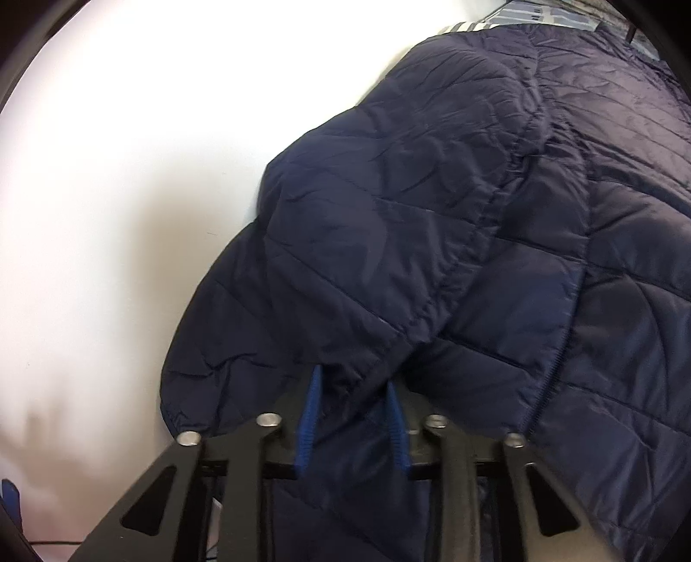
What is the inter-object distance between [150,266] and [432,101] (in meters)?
0.193

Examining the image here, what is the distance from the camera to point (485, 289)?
0.281 feet

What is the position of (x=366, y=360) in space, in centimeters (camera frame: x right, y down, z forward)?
(0.8, 2.3, 9.3)

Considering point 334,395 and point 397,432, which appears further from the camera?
point 334,395

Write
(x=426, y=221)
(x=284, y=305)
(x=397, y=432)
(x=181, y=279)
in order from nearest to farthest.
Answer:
(x=397, y=432) < (x=426, y=221) < (x=284, y=305) < (x=181, y=279)

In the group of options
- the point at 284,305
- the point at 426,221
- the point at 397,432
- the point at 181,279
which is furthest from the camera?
the point at 181,279

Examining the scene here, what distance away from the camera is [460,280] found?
86 millimetres

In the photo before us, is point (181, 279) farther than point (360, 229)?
Yes

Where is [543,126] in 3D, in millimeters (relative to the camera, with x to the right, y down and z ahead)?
(96, -82, 82)

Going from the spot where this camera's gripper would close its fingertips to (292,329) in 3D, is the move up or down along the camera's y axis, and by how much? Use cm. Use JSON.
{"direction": "up", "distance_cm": 2.2}

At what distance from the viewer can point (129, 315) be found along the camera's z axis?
12.8 centimetres

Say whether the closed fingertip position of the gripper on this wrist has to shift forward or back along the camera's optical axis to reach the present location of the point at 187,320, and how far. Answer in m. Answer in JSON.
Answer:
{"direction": "forward", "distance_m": 0.025}

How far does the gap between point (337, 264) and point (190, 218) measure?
0.347 ft

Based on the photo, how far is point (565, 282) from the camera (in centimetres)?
7.3

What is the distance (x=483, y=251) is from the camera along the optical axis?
86mm

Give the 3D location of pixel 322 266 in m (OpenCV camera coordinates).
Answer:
(-0.009, -0.012, 0.106)

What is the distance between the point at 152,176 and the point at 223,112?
0.193ft

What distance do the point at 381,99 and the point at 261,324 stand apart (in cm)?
16.2

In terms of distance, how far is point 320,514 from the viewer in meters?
0.091

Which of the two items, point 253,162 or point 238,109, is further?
point 253,162

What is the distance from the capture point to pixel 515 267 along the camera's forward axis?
0.083m

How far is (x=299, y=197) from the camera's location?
0.396 ft

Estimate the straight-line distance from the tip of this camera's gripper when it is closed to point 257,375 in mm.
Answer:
48

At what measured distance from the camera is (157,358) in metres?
0.152

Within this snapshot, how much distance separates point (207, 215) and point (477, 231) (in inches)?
5.95

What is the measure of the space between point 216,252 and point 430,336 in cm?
14.4

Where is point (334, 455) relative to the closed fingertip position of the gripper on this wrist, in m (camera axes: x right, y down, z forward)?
(-0.006, 0.030, -0.032)
